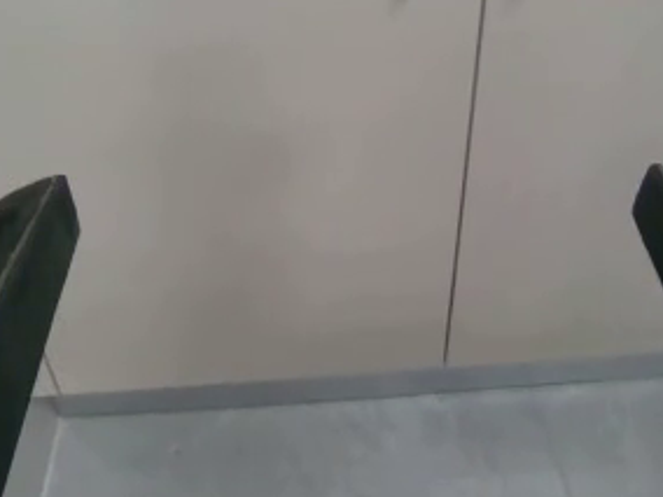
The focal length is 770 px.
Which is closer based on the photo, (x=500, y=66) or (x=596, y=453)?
(x=500, y=66)

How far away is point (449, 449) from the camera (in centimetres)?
86.2

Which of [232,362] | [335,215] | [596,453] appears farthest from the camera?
[596,453]

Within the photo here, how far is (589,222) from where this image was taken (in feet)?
2.274

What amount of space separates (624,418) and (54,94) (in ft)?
2.301

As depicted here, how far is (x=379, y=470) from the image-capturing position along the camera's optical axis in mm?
844

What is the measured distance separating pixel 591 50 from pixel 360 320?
317mm

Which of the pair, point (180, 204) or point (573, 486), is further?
point (573, 486)

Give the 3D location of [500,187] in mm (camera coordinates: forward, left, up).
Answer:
(651, -139, 52)

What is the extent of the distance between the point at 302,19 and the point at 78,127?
0.590 feet

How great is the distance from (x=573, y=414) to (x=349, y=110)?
503 millimetres

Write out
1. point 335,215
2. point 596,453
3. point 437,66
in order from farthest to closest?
point 596,453, point 335,215, point 437,66

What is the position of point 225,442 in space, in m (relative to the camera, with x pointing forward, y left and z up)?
(0.860, 0.121, -0.214)

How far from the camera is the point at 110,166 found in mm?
580

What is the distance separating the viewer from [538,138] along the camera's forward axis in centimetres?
62.2

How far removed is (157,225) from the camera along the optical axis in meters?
0.624

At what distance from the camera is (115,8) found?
0.499 meters

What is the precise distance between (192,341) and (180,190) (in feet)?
0.592

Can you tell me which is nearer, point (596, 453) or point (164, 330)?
point (164, 330)

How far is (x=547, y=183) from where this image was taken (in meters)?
0.657

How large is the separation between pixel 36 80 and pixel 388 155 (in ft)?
0.879

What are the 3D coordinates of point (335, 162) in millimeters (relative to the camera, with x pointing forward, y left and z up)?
(609, 0, 69)

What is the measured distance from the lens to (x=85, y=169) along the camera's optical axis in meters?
0.580
